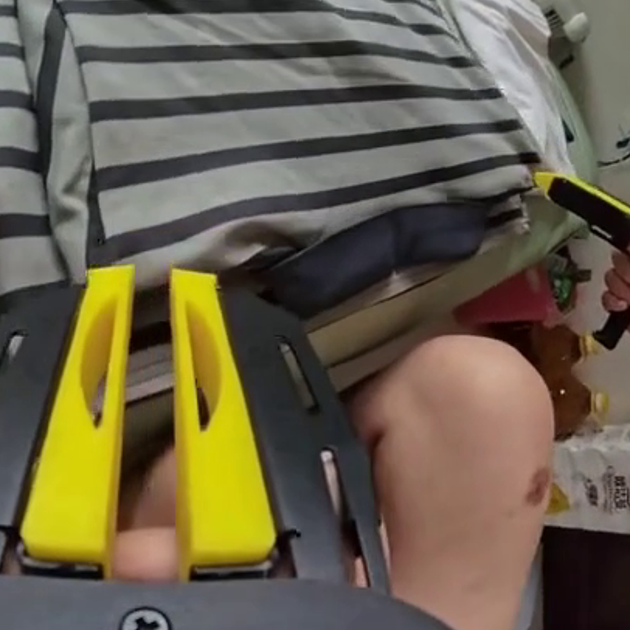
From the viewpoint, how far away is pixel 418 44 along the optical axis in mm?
442

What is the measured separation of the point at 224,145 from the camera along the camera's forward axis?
0.867ft

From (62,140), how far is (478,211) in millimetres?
412

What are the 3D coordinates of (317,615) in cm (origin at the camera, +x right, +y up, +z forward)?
(0.3, -4.1, 5.4)

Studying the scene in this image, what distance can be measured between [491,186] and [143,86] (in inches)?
15.07

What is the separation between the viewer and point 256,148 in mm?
282

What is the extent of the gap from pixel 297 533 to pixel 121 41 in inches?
10.92

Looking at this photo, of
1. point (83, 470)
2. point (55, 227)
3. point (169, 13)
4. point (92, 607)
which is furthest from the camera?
point (169, 13)

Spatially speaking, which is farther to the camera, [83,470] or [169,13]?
[169,13]

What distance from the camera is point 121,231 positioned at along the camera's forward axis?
210 millimetres

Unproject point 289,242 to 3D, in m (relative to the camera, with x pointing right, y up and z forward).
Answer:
(-0.016, 0.048, 0.292)

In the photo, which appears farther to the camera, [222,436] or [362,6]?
[362,6]

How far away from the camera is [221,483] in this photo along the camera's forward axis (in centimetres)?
7.3

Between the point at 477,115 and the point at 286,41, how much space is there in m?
0.270

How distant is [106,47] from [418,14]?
39.2 cm

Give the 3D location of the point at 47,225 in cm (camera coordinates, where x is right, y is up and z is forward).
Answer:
(-13.7, 4.8, 19.4)

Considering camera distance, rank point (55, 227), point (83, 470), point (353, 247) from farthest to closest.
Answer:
point (353, 247), point (55, 227), point (83, 470)

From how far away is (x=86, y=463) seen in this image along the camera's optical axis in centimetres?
6.6

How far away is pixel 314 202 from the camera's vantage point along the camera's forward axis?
30.8 centimetres

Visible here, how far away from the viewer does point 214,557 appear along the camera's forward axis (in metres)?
0.064

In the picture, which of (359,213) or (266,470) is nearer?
(266,470)

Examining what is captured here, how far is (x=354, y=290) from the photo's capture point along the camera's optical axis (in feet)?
1.128

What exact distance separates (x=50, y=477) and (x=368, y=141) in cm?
35.8
